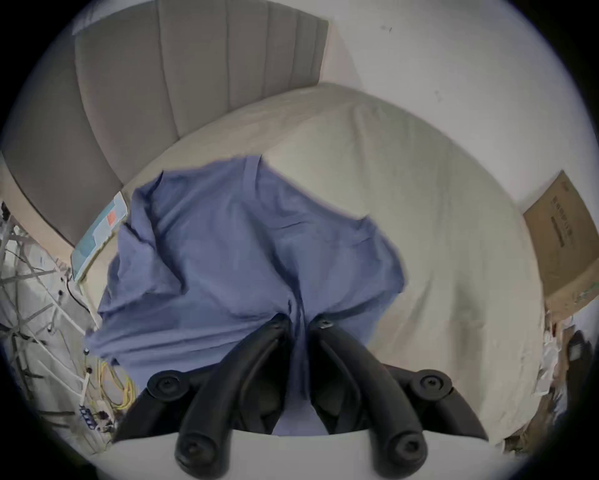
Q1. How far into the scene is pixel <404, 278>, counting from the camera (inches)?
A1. Maybe 7.9 in.

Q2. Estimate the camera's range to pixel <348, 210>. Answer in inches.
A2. Estimated at 9.4 in.

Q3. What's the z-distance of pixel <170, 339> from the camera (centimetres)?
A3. Depth: 12.7 cm.

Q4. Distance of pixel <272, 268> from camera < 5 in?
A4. no

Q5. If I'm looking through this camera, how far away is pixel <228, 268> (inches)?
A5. About 6.7 in.

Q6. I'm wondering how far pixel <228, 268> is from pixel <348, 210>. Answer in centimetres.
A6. Just about 17.2 cm.

